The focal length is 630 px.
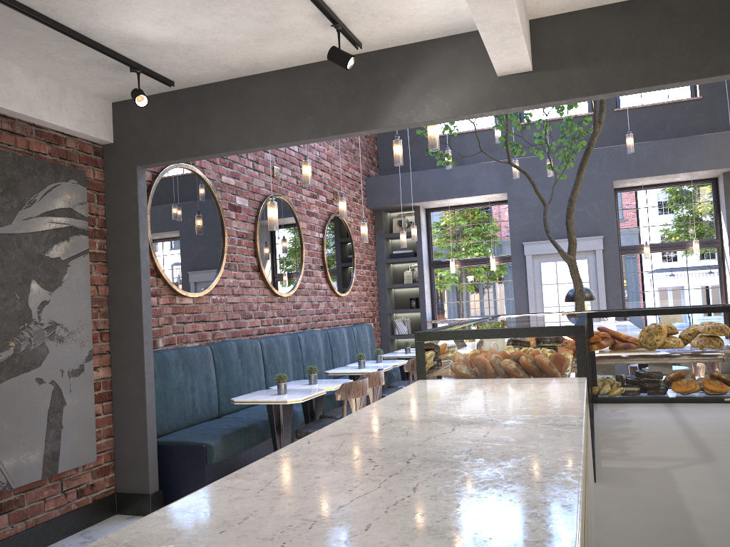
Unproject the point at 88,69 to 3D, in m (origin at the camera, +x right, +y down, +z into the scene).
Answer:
(-1.77, -1.34, 4.03)

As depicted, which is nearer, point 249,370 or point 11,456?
point 11,456

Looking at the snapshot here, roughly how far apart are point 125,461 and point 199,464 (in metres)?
0.53

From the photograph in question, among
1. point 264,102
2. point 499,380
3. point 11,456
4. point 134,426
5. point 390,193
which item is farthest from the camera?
point 390,193

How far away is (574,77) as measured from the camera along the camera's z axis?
3578 millimetres

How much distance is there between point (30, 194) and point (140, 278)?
3.00 ft

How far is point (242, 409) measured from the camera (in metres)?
5.91

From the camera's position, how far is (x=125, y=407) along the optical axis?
4.56 m

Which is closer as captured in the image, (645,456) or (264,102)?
(645,456)

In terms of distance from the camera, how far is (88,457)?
4298 millimetres

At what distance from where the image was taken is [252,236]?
6699 millimetres

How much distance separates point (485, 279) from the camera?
34.1ft

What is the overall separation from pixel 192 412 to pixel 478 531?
484cm

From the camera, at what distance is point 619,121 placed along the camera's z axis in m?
9.75

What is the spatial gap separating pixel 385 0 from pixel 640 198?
752 cm

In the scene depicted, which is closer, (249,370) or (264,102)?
(264,102)

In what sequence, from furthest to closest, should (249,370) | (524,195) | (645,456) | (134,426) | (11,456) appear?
1. (524,195)
2. (249,370)
3. (134,426)
4. (11,456)
5. (645,456)

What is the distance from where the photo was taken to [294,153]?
783 centimetres

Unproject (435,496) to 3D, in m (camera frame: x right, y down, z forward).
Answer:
(0.09, 0.27, 0.78)

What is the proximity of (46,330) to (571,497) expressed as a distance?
4.00m

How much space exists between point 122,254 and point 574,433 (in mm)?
4133

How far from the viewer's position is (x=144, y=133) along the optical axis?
4.56 meters

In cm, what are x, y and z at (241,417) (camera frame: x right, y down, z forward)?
(-108, 120, 551)
